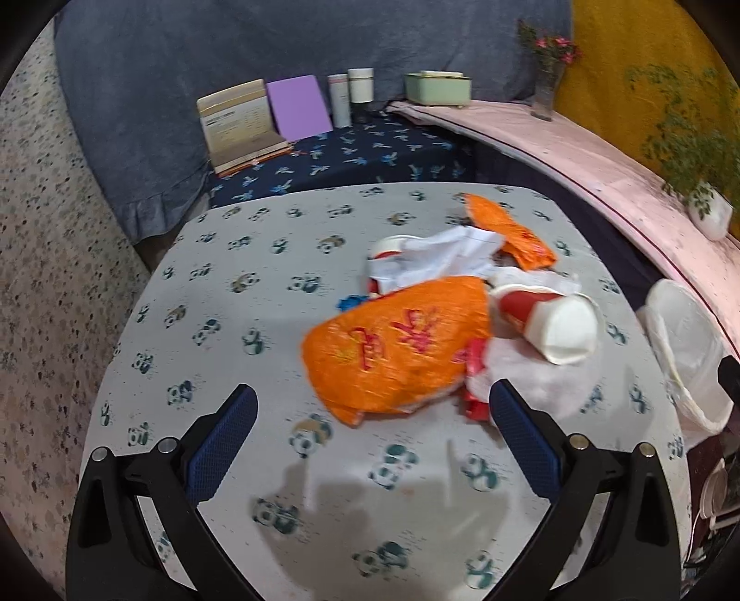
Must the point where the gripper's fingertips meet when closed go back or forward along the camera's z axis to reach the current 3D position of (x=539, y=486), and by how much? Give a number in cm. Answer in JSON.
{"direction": "back", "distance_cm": 7.1}

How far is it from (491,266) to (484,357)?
10.6 centimetres

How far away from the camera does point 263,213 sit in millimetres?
420

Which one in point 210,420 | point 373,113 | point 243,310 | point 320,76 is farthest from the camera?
point 373,113

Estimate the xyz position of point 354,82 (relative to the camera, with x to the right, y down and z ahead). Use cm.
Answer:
(-5.5, -69.8, 71.4)

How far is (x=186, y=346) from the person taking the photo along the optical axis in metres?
0.26

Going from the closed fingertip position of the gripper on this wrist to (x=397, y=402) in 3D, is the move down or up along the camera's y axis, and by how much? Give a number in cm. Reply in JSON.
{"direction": "down", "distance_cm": 3.5}

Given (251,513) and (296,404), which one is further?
(296,404)

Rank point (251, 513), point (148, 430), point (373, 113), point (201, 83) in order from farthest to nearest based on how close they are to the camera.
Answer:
point (373, 113)
point (201, 83)
point (148, 430)
point (251, 513)

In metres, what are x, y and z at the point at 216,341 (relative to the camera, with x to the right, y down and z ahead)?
(-0.158, 0.043, 0.259)

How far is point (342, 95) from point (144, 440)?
0.97 metres

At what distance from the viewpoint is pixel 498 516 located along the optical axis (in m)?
0.14

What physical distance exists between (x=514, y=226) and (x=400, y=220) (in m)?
0.15

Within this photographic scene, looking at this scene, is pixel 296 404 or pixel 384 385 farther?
pixel 296 404

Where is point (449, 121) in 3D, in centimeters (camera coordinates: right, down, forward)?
(21.3, -48.7, 64.5)

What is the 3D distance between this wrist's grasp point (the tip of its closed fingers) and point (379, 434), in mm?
94

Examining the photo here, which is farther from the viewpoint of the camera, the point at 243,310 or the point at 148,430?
the point at 243,310

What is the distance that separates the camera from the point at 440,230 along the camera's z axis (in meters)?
0.35

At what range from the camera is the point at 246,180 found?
0.57m

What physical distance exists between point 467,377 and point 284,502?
0.528 ft

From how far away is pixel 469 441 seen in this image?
186mm

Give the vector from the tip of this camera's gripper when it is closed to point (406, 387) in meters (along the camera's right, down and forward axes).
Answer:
(0.024, 0.023, 0.053)

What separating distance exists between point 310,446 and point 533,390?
16.6 centimetres

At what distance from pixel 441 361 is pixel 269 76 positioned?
92.3cm

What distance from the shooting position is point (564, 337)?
152 mm

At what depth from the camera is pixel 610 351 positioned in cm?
21.6

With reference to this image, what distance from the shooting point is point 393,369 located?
18.6cm
